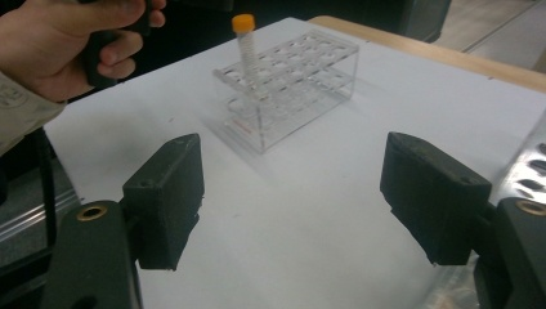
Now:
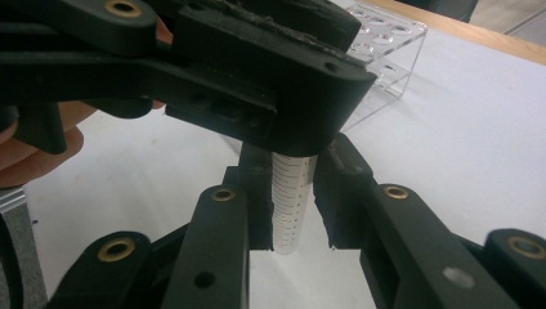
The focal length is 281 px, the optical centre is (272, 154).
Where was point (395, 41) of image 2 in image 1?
[336, 57]
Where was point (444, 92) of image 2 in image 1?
[384, 92]
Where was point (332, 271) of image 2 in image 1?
[294, 213]
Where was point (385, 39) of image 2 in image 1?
[329, 55]
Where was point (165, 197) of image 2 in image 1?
hidden
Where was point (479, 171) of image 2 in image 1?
hidden
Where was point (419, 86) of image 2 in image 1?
[365, 89]
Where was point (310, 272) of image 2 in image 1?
[279, 215]
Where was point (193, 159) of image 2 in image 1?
hidden
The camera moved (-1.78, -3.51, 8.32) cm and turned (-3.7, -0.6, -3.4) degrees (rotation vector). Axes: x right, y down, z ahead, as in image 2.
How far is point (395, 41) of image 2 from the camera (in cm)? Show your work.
Match in image 1: (336, 57)
Lens distortion: small
Without the rotation = (336, 57) rotated by (3.7, 0.6, 3.4) degrees = (347, 40)
Parallax in x = 347 - 395 = -48 px
Pixels from centre = 347 - 272 = 75 px
Depth = (focal length * move right - pixels from centre * move ahead) / parallax = (281 * (-1.78) - 75 * 8.32) / (-48) = (-500.18 - 624) / (-48) = -1124.18 / (-48) = 23.4 cm
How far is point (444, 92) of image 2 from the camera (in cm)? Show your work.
Match in image 1: (384, 92)
Lens distortion: small
Without the rotation = (384, 92) rotated by (3.7, 0.6, 3.4) degrees = (393, 79)
Parallax in x = 393 - 444 = -51 px
Pixels from centre = 393 - 272 = 121 px
Depth = (focal length * move right - pixels from centre * move ahead) / parallax = (281 * (-1.78) - 121 * 8.32) / (-51) = (-500.18 - 1006.72) / (-51) = -1506.9 / (-51) = 29.5 cm
